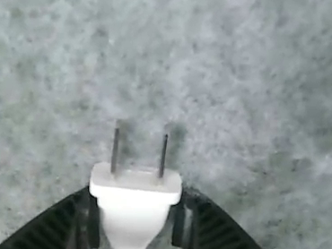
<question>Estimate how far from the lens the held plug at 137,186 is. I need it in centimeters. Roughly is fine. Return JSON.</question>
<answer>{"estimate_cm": 11}</answer>
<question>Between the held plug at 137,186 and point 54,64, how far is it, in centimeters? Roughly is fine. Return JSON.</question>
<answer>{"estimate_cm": 4}</answer>
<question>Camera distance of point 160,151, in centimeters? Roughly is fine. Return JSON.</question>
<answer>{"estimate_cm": 12}</answer>
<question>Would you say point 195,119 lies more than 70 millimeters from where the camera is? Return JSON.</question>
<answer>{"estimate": true}</answer>
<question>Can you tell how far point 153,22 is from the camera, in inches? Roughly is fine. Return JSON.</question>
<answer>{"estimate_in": 4}</answer>
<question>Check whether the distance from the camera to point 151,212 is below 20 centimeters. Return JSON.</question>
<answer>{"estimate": true}</answer>
